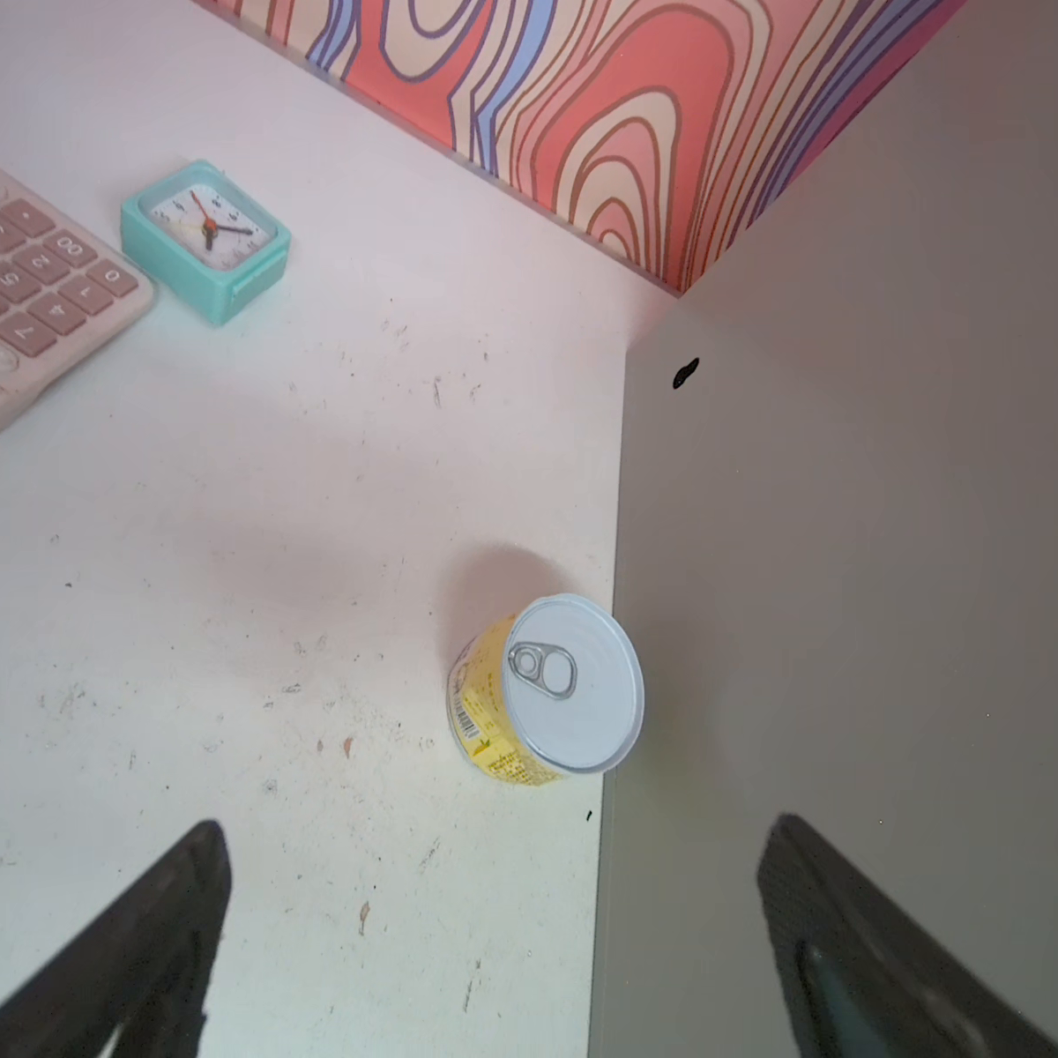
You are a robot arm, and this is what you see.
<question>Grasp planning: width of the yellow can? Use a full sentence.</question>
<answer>Edge to edge, the yellow can spans 0.092 m.</answer>
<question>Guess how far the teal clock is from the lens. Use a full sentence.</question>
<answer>The camera's distance to the teal clock comes out to 0.306 m.</answer>
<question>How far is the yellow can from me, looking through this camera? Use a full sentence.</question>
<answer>From where the picture was taken, the yellow can is about 0.259 m away.</answer>
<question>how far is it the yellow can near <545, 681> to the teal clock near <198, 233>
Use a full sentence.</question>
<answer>The yellow can near <545, 681> and the teal clock near <198, 233> sit about 0.273 m from each other.</answer>
